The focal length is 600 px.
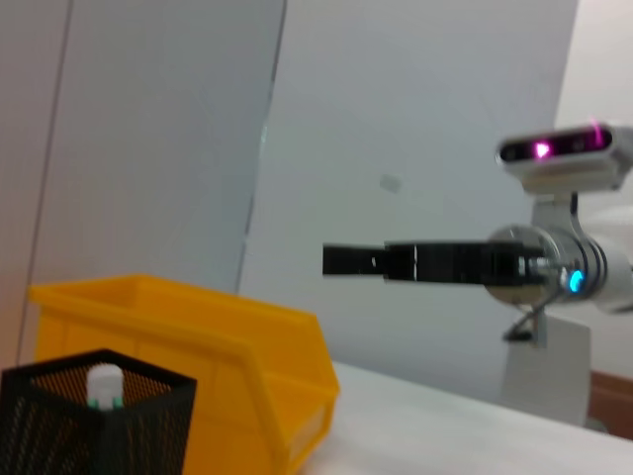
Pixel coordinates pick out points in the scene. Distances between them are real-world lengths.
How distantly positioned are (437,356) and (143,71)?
545 mm

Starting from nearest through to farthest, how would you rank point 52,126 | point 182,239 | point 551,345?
point 52,126 → point 182,239 → point 551,345

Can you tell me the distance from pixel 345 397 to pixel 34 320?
34.2cm

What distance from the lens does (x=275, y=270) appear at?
0.904 m

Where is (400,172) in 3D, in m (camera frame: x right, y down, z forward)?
(0.128, -0.096, 0.856)

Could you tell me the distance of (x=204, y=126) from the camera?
0.734 metres

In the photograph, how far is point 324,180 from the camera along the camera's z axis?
0.881 metres

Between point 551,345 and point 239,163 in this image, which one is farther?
point 551,345

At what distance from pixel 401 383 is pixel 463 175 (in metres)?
0.297

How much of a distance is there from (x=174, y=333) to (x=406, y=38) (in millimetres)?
599

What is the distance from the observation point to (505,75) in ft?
2.688

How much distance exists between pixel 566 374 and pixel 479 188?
99.7 cm

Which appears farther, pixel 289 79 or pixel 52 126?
pixel 289 79

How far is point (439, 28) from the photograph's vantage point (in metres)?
0.835

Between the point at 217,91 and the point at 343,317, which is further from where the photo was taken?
the point at 343,317

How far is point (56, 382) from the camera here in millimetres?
334

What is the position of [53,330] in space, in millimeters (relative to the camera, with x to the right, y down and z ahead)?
(-188, 66, 447)

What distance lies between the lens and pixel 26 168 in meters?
0.497

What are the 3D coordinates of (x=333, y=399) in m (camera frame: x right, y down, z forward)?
(0.020, 0.133, 0.505)

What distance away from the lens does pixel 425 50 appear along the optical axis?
84.0 cm

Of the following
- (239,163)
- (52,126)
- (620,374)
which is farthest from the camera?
(620,374)

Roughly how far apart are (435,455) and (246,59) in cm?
53.7

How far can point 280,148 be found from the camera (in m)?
0.892
